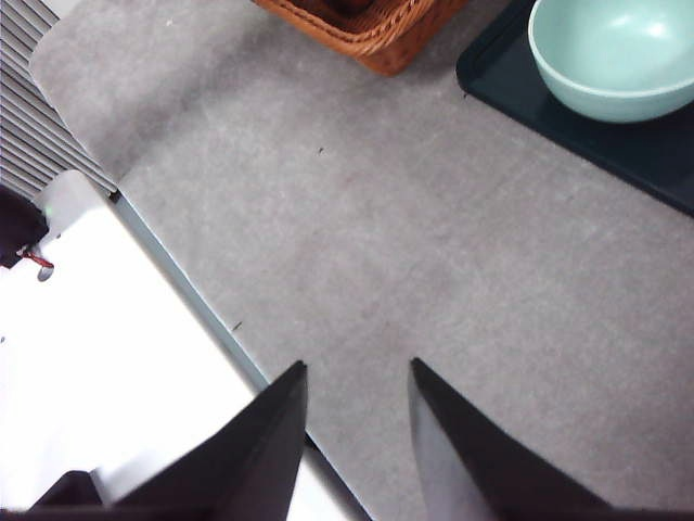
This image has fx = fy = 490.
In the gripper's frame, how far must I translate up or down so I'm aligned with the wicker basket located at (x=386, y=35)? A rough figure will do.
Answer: 9cm up
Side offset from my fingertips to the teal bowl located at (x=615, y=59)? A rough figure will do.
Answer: 18cm right
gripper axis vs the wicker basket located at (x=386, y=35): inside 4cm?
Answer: no
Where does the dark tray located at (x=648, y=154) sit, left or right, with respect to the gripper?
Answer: right
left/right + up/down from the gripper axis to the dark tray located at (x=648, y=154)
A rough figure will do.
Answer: 18cm right / 2cm up
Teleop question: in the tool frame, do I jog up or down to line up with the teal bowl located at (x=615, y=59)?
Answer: up
